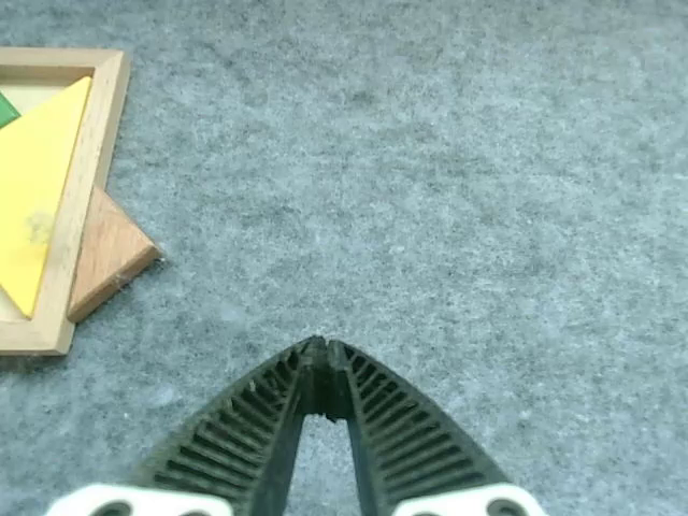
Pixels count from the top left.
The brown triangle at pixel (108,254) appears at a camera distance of 161 mm.
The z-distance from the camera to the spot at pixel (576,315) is 170 mm.
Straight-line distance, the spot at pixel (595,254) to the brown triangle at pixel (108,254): 171 mm.
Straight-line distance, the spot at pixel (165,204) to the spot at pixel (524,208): 134 mm.
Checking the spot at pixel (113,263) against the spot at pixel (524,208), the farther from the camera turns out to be the spot at pixel (524,208).
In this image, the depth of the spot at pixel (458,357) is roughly 163 mm.
